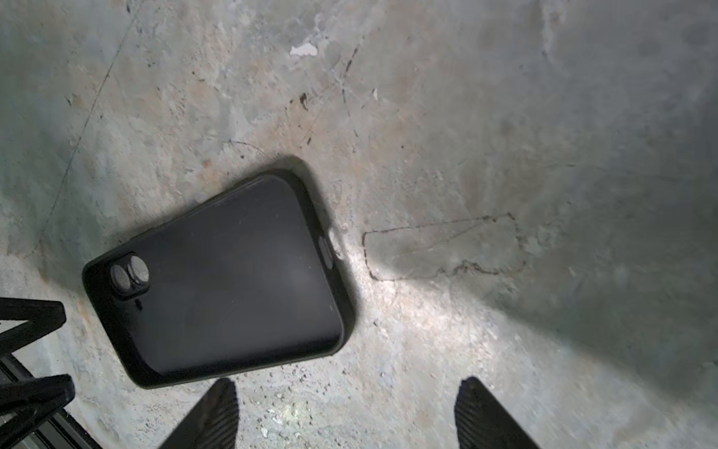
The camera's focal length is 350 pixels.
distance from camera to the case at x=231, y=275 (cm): 16.0
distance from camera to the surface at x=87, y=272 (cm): 19.0
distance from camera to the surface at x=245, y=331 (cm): 16.5
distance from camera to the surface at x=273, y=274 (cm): 15.1
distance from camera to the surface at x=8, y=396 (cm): 15.1
